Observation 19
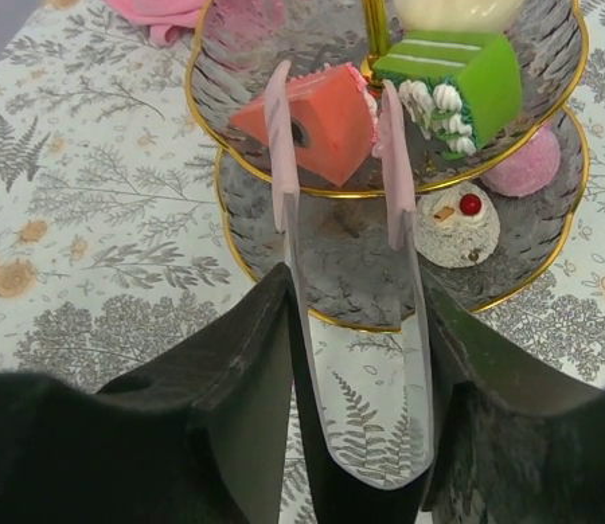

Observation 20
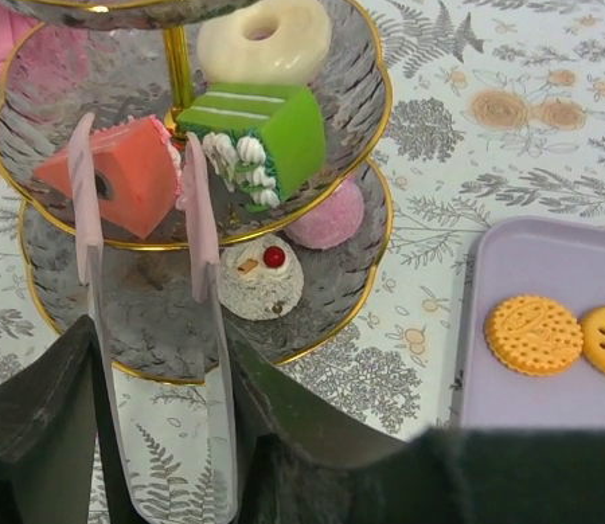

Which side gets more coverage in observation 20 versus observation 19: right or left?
right
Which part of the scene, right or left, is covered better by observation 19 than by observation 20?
left
